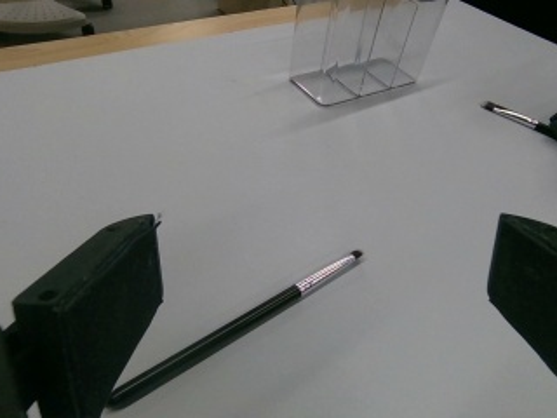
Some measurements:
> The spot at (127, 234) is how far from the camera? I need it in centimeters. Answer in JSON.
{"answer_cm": 8.2}
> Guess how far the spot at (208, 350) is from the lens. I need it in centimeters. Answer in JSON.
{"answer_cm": 18.2}
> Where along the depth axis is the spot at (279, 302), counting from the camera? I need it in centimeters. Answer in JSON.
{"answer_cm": 20.2}
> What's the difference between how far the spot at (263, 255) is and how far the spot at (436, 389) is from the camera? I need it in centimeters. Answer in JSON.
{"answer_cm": 4.6}
